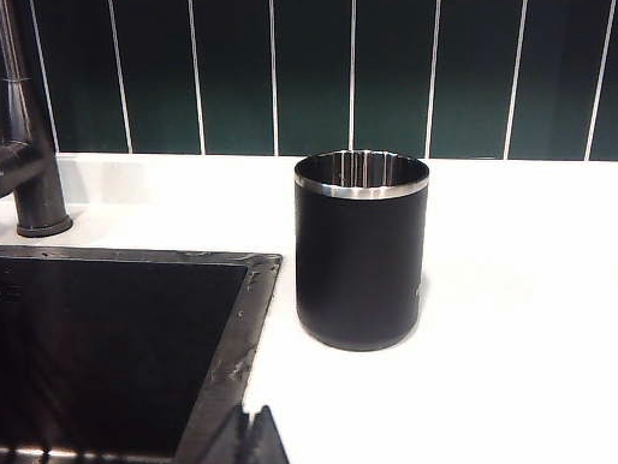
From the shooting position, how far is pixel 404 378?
32.6 cm

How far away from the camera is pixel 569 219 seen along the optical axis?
21.59 inches

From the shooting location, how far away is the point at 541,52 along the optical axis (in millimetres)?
507

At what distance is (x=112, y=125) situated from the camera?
0.566 m

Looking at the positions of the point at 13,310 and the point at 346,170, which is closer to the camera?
the point at 346,170

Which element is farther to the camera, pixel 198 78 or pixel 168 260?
pixel 198 78

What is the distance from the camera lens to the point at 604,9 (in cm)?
48.9

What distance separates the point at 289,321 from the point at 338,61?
0.270m

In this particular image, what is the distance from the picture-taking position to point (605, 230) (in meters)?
0.523

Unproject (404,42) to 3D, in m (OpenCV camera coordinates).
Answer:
(0.090, -0.179, 0.512)

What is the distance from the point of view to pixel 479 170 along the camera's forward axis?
54.1cm

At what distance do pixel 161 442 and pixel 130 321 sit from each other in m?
0.128

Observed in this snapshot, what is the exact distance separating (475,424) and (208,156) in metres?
0.381

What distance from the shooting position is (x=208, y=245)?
1.628 ft

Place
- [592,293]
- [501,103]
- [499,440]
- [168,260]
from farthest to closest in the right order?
[501,103], [168,260], [592,293], [499,440]

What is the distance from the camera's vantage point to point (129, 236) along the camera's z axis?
1.695 ft

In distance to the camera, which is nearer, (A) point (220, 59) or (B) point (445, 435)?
(B) point (445, 435)

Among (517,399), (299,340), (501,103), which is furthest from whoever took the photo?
(501,103)

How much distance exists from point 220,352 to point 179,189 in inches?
10.82

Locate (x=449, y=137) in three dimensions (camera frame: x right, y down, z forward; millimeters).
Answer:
(140, -94, 545)

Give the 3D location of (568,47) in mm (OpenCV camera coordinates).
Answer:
(240, -171, 504)

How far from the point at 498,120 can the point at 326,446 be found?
0.379 metres

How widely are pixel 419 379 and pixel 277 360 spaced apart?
0.087 metres
